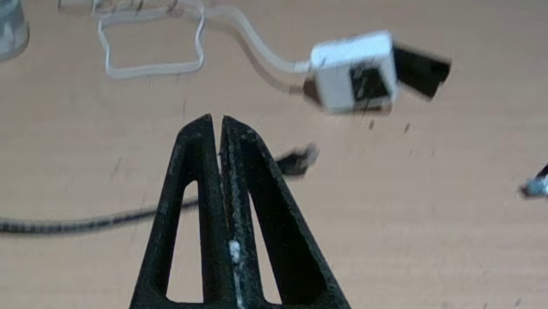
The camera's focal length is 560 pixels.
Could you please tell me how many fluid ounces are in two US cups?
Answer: Two US cups contain 16 US fluid ounces.
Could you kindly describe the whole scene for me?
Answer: A pair of dark gripper fingers with triangular cut-outs points into the view from the bottom edge. Beyond them is a light brown surface holding a small white box with a dark piece attached, a white cord and a dark cable. The picture is somewhat blurry, and a few small dark marks are scattered over the surface.
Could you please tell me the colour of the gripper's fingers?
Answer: Black.
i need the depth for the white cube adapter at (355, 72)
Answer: Estimated at 44.1 centimeters.
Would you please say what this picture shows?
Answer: A robot gripper is held over a wooden-looking surface with a boxy white device and some cables on it.
